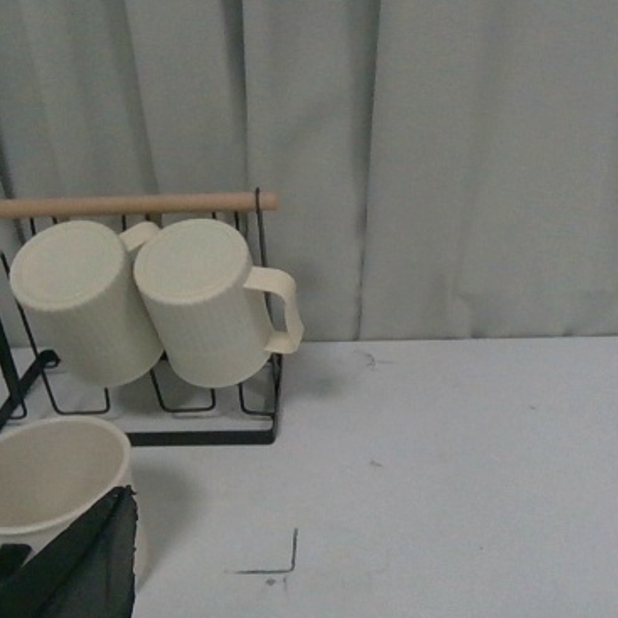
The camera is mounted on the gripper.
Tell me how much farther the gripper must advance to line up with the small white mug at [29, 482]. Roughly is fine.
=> About 0.23 m
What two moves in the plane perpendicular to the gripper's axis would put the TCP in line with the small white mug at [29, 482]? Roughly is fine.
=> 0.19 m to the left, 0.21 m down
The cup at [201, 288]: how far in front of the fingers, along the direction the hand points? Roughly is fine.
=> About 0.30 m
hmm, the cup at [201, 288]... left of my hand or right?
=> Left
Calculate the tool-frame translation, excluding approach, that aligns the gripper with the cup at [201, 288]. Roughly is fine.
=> 0.09 m to the left, 0.11 m down
